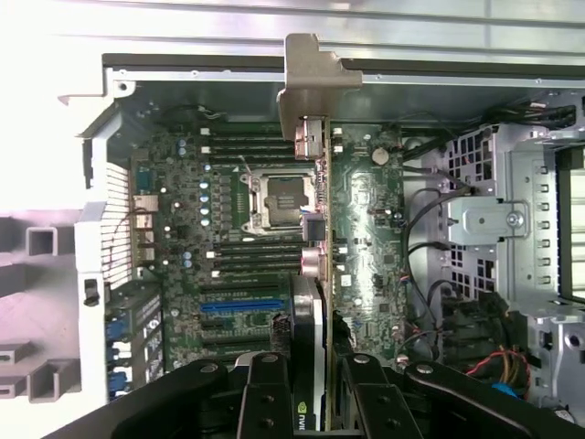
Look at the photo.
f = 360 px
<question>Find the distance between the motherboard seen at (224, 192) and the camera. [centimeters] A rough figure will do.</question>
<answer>It's 40 cm away.</answer>
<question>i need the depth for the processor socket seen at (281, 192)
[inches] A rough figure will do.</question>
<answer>The camera is 16 in from the processor socket seen at (281, 192).</answer>
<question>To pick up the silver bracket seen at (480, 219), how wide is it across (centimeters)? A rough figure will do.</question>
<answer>Just about 5 cm.</answer>
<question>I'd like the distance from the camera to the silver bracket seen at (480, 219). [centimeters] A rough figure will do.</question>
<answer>That's 36 cm.</answer>
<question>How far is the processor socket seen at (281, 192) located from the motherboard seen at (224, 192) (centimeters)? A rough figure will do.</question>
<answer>The distance is about 6 cm.</answer>
